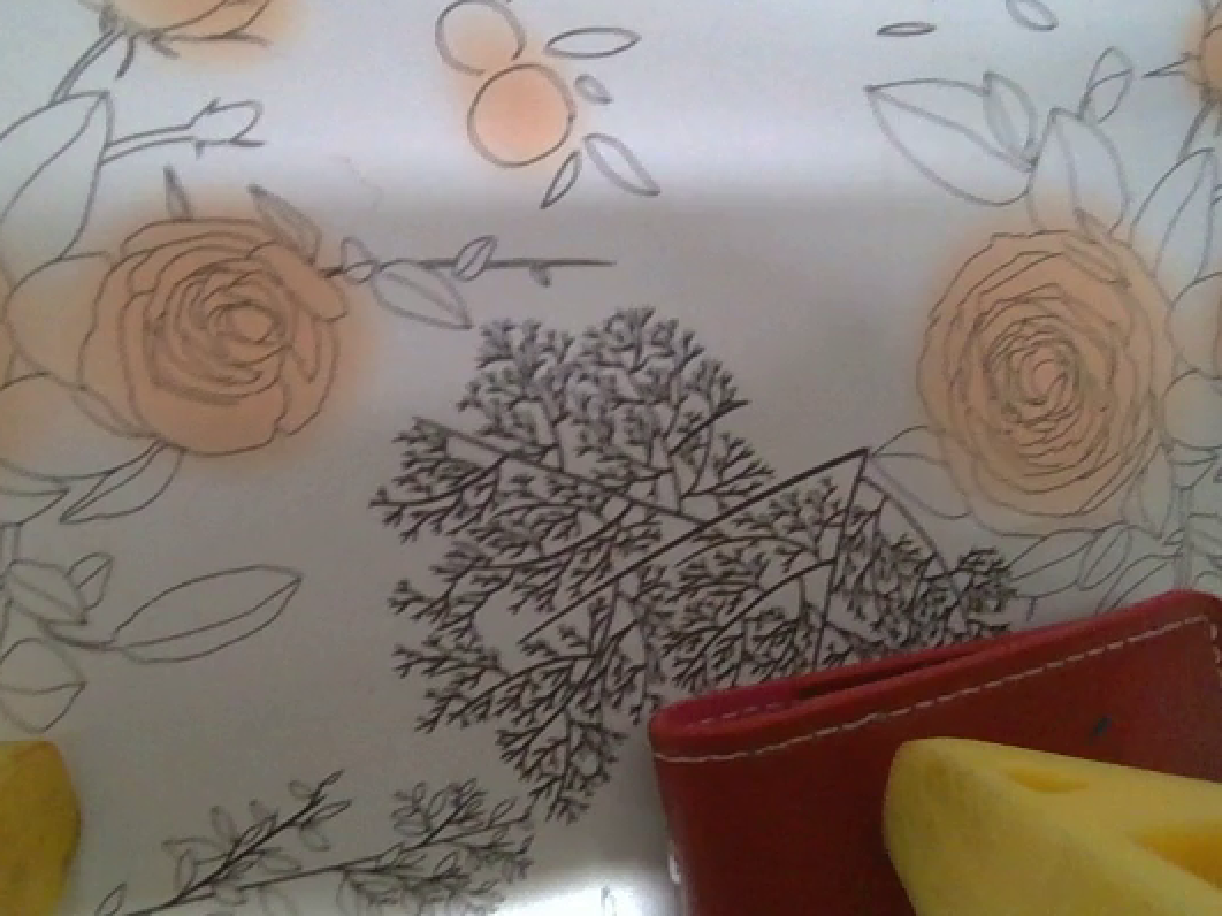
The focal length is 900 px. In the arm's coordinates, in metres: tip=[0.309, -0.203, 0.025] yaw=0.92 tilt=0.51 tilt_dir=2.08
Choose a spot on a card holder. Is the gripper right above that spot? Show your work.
Card holder: at (769, 769)
Going straight down, the gripper lands at: (488, 743)
Error right in the picture ≈ 0.029 m
Error up in the picture ≈ -0.002 m
Picture right, in the arm's axes = (cos(yaw), sin(yaw)) = (cos(0.92), sin(0.92)) = (0.606, 0.796)
Picture up, in the arm's axes = (-sin(yaw), cos(yaw)) = (-0.796, 0.606)
Move = error right × picture right + error up × picture up = 0.029 × (0.606, 0.796) + (-0.002) × (-0.796, 0.606) = (0.019, 0.022) m
Goal = tip + move = (0.309, -0.203) + (0.019, 0.022) = (0.328, -0.181) m
Length of the move = √(0.019² + 0.022²) = 0.029 m
Lined up (within 0.02 m)? 0.029 ≥ 0.02, so no
